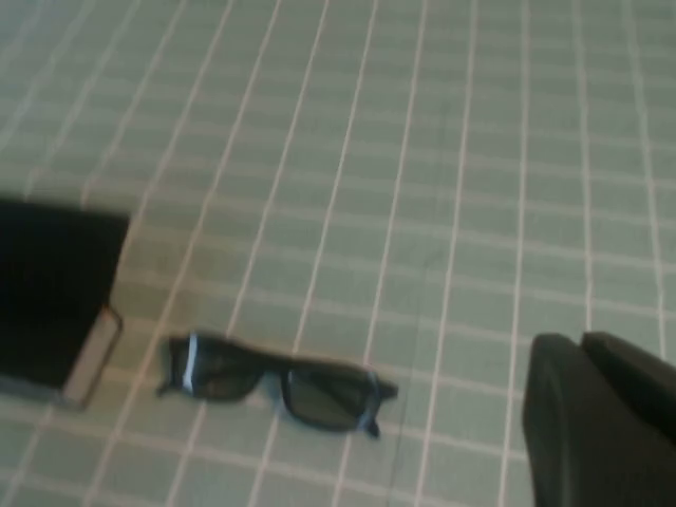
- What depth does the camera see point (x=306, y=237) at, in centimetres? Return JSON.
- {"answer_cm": 56}
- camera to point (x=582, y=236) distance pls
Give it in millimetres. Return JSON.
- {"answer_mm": 535}
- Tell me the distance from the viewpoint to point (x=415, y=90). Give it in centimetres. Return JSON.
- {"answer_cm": 66}
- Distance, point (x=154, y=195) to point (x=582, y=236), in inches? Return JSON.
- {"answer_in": 15}
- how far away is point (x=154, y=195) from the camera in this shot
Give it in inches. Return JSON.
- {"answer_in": 24}
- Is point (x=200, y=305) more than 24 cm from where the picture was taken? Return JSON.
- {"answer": true}
